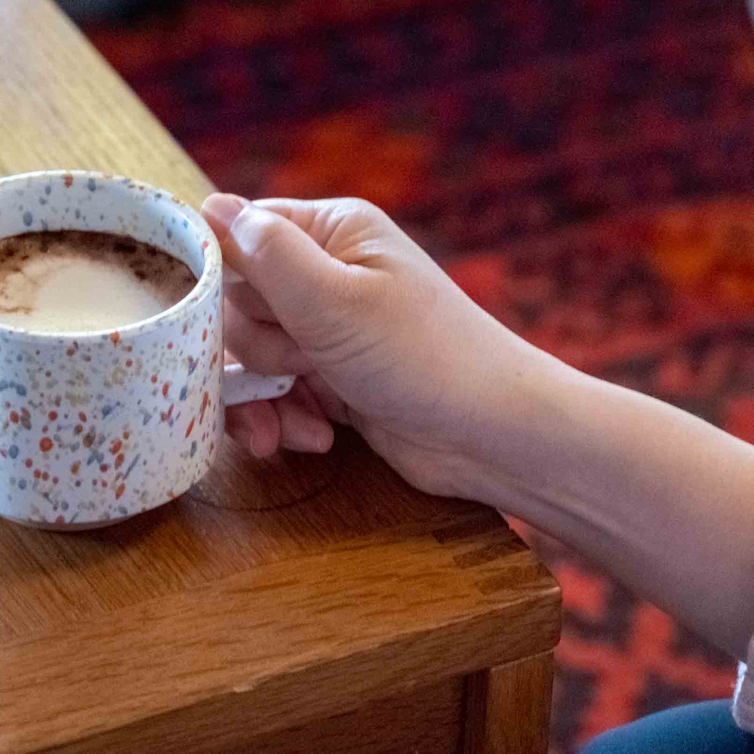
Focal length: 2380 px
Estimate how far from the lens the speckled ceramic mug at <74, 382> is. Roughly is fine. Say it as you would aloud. Sixty-two centimetres
